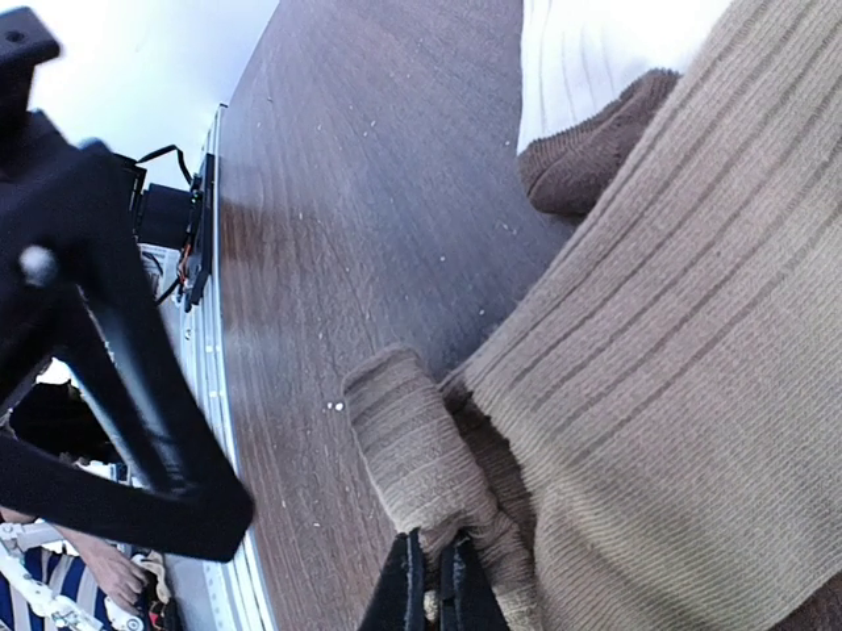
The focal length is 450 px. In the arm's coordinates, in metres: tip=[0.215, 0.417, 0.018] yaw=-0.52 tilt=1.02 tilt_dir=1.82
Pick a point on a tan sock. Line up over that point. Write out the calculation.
Tan sock: pixel (658, 329)
Spot straight below the gripper: (472, 541)
Error right in the picture ~ 0.053 m
Error up in the picture ~ 0.044 m
Picture right, in the arm's axes = (cos(yaw), sin(yaw)) = (cos(-0.52), sin(-0.52)) = (0.868, -0.497)
Picture up, in the arm's axes = (-sin(yaw), cos(yaw)) = (0.497, 0.868)
Move = error right * picture right + error up * picture up = 0.053 * (0.868, -0.497) + 0.044 * (0.497, 0.868) = (0.068, 0.012) m
Target = tip + move = (0.215, 0.417) + (0.068, 0.012) = (0.283, 0.429) m
Length of the move = sqrt(0.068**2 + 0.012**2) = 0.069 m
Lined up already (within 0.02 m)? 0.069 >= 0.02, so no
